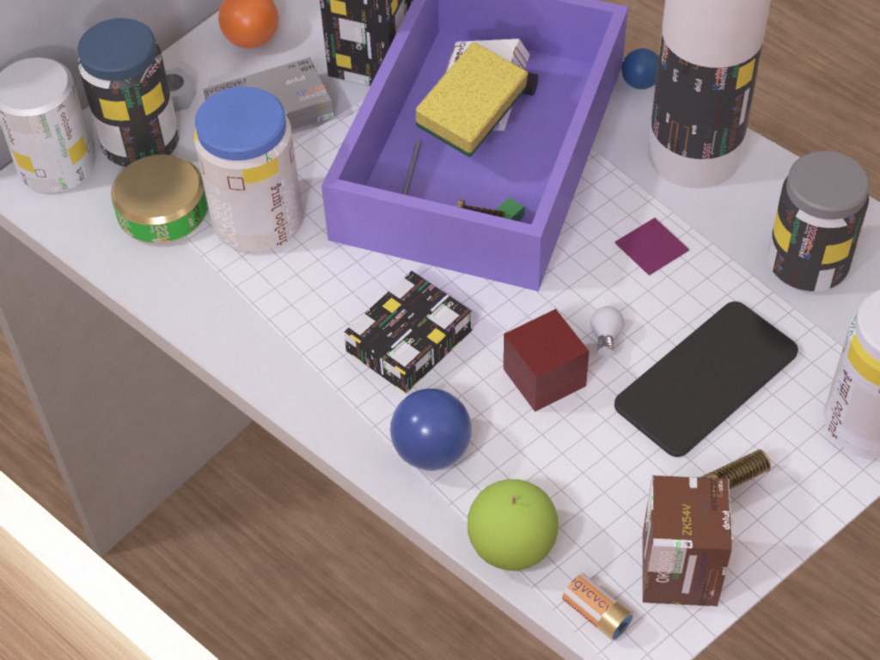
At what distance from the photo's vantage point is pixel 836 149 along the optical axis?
248.8cm

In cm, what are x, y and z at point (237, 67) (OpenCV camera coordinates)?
(-20.3, -26.3, 159.6)

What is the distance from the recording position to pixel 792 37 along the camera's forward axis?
263.8 centimetres

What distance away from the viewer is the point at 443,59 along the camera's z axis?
5.213ft

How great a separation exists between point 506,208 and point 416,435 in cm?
28.2

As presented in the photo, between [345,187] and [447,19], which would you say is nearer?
[345,187]

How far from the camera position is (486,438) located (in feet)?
4.348

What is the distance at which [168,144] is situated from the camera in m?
1.508

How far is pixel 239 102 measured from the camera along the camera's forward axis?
1.373m

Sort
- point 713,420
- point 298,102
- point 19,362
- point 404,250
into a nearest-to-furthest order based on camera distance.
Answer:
point 713,420 → point 404,250 → point 298,102 → point 19,362

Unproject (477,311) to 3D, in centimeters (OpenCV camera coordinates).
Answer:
(3.3, -1.6, 140.4)

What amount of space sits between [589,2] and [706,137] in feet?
0.648

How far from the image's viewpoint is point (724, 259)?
143.3cm

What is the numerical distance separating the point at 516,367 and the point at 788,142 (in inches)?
51.28

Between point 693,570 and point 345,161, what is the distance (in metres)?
0.483

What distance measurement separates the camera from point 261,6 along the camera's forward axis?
157.3cm

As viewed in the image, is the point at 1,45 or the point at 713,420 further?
the point at 1,45
